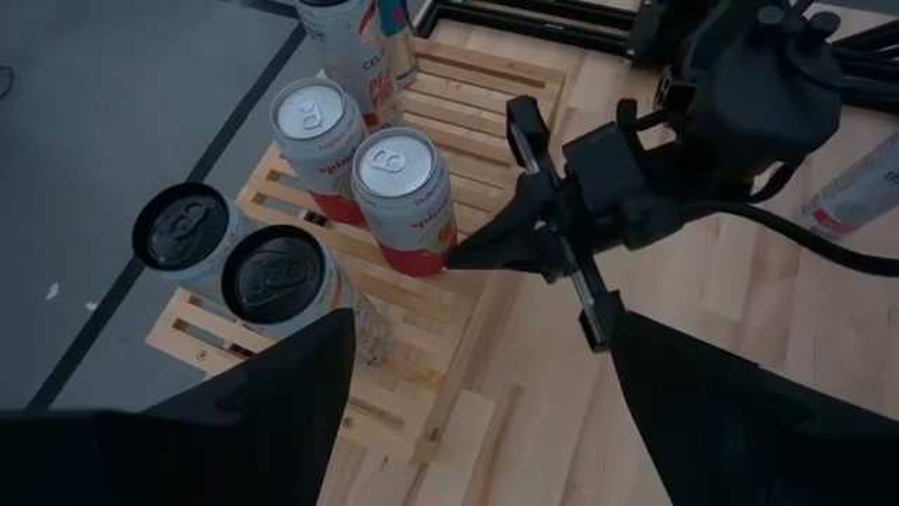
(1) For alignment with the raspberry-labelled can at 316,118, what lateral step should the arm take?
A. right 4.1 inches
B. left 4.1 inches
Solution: B
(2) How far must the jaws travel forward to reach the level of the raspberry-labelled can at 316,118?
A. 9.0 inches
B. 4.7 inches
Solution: A
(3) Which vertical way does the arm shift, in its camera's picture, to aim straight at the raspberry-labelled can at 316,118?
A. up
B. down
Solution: A
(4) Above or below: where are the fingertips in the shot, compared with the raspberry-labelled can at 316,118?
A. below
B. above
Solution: A
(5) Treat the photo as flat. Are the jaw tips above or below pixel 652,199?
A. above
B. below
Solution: B
